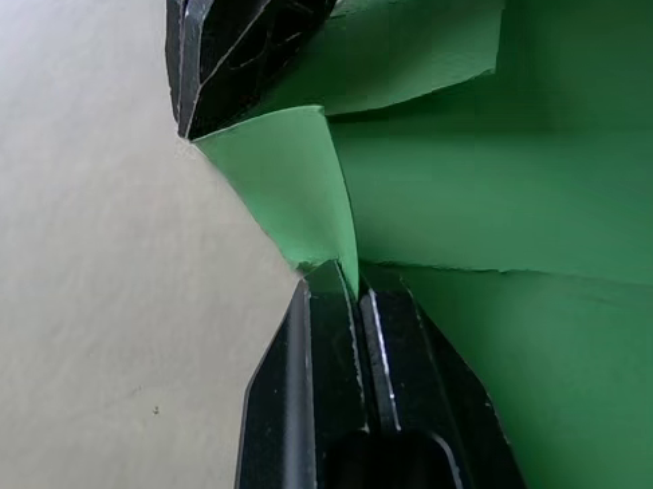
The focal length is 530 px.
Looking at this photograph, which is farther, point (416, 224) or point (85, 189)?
point (85, 189)

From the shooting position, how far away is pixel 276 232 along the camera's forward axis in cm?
11.1

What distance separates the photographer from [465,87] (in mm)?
112

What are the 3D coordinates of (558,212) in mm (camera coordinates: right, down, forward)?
(42, -6, 98)

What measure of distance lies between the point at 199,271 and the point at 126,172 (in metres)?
0.036

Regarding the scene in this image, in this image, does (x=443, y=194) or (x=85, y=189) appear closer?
(x=443, y=194)

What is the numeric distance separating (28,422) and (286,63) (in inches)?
3.93

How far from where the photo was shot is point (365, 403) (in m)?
0.062

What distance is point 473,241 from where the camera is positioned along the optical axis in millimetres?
100

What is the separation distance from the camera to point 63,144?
0.140 meters

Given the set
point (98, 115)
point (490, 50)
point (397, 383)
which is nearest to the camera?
point (397, 383)

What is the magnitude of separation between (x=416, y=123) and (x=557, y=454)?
0.068 metres

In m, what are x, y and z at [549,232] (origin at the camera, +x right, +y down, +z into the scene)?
(0.040, -0.002, 0.097)

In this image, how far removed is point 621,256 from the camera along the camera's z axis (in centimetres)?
9.2

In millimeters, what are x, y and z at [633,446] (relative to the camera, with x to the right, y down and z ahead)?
(46, 30, 80)

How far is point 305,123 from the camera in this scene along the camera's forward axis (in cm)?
10.3

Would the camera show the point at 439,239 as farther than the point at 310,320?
Yes

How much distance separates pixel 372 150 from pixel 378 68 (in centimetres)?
1.9

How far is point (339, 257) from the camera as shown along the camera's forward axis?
97 mm

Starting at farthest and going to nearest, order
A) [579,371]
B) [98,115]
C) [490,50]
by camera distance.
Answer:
[98,115], [490,50], [579,371]

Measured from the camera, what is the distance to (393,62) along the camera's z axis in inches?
4.60

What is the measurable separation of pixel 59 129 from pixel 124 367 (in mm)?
73
